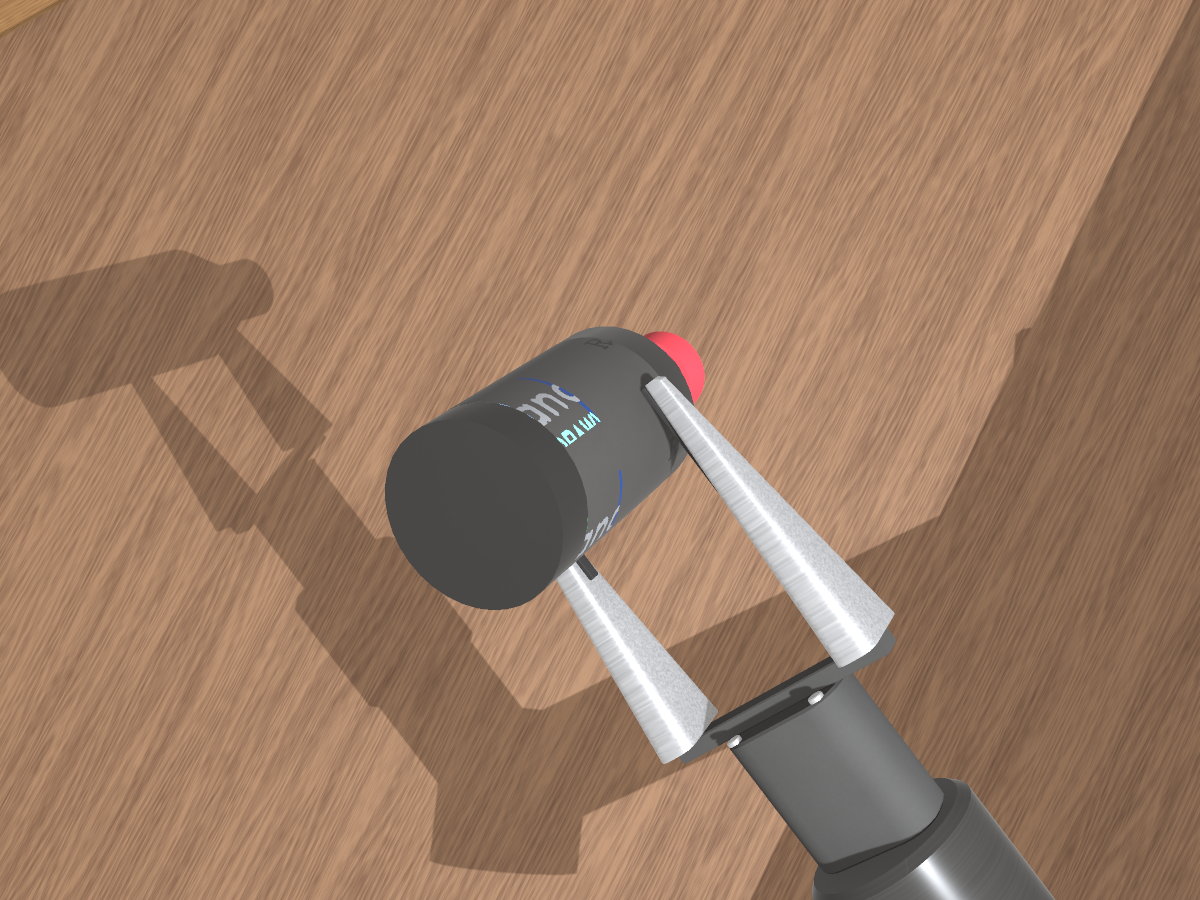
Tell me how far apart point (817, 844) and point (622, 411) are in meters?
0.150

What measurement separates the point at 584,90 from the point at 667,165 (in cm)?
11.2

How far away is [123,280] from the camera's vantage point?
139.2 cm

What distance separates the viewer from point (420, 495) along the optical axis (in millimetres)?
393

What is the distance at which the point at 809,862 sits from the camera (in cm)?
134.6

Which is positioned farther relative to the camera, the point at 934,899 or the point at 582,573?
the point at 582,573

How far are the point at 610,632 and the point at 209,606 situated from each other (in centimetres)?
99.2

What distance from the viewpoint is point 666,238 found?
1.396 m

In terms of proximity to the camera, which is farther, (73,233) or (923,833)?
(73,233)

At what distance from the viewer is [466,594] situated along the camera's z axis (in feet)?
1.305

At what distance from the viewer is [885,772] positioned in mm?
425

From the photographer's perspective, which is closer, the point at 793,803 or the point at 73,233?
the point at 793,803

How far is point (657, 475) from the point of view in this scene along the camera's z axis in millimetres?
434

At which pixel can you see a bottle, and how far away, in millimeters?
(537, 465), 372 millimeters

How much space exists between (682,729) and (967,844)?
93 millimetres

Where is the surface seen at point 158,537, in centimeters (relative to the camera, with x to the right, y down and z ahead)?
(-42.7, 8.5, 137.1)

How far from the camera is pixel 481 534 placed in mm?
388

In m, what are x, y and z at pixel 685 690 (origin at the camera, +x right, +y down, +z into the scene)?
(0.028, 0.079, 0.463)
